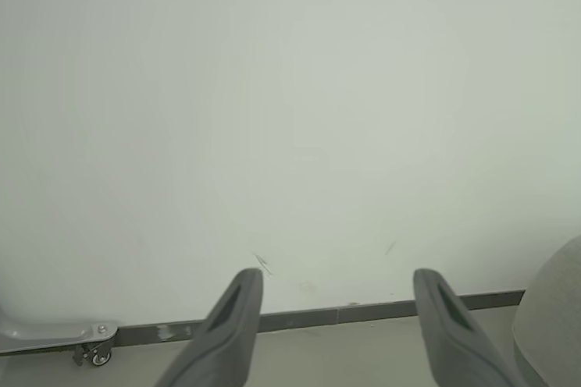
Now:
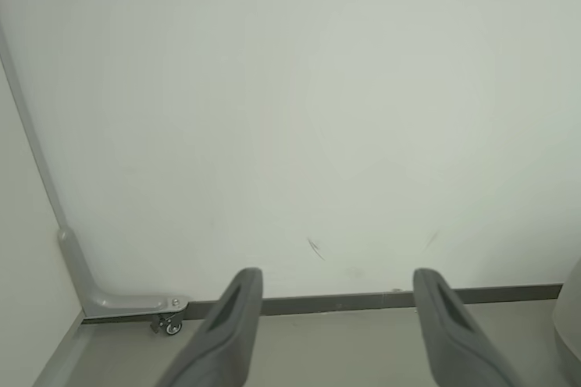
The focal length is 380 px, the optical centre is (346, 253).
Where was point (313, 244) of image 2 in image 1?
[260, 259]
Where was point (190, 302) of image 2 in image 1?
[120, 327]
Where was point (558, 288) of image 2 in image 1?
[518, 295]
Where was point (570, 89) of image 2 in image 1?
[527, 95]
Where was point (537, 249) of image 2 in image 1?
[494, 258]
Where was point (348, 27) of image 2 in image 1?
[294, 21]
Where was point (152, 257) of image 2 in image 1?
[73, 279]
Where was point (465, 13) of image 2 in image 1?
[421, 11]
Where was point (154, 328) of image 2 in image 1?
[77, 360]
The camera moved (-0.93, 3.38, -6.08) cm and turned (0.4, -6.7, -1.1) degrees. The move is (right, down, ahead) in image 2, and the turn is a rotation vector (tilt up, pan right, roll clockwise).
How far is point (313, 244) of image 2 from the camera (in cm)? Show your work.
Match in image 1: (260, 259)
Lens distortion: small
Without the rotation = (260, 259) rotated by (-0.4, 6.7, 1.1) degrees = (306, 260)
Shift in y = 260 − 244 = 16 px
Pixels from centre = 260 − 253 = 7 px
Depth = (focal length × move down − pixels from centre × move ahead) / shift = (380 × 3.38 − 7 × (-6.08)) / 16 = (1284.4 − (-42.56)) / 16 = 1326.96 / 16 = 82.9 cm
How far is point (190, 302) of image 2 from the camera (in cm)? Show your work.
Match in image 1: (120, 327)
Lens distortion: small
Without the rotation = (120, 327) rotated by (-0.4, 6.7, 1.1) degrees = (175, 322)
Shift in y = 322 − 302 = 20 px
Pixels from centre = 322 − 253 = 69 px
Depth = (focal length × move down − pixels from centre × move ahead) / shift = (380 × 3.38 − 69 × (-6.08)) / 20 = (1284.4 − (-419.52)) / 20 = 1703.92 / 20 = 85.2 cm
